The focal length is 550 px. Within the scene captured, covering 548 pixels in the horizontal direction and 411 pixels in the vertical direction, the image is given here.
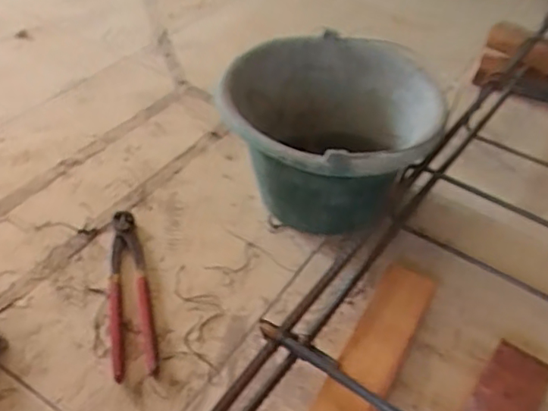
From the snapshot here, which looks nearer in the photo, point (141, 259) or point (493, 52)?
point (141, 259)

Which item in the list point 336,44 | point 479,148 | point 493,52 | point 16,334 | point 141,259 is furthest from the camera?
point 493,52

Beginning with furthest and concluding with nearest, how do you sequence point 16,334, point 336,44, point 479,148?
point 479,148 > point 336,44 > point 16,334

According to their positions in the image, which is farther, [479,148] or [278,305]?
[479,148]

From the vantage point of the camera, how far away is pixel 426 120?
0.69 meters

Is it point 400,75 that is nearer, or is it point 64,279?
point 64,279

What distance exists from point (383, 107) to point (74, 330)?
45.7 centimetres

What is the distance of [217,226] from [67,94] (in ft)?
1.29

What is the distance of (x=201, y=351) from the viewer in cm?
59.4

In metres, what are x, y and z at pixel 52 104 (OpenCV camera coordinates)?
(-0.350, -0.160, 0.899)

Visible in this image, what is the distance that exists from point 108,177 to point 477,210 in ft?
1.71

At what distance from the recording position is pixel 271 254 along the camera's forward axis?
691mm

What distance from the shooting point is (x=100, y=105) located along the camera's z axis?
3.043ft

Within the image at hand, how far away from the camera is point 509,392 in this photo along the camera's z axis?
523mm

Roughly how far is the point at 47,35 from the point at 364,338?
2.656ft

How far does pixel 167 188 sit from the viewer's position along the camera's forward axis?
0.76m

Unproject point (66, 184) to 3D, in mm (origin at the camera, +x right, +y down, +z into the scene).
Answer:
(-280, -28, 765)

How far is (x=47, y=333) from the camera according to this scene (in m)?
0.60

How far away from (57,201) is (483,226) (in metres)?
0.57

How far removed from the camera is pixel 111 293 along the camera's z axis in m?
0.63

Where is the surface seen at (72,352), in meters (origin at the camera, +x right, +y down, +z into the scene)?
(-0.208, 0.152, 0.587)

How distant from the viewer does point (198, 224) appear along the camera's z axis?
0.72 m

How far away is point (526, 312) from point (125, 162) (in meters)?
0.57
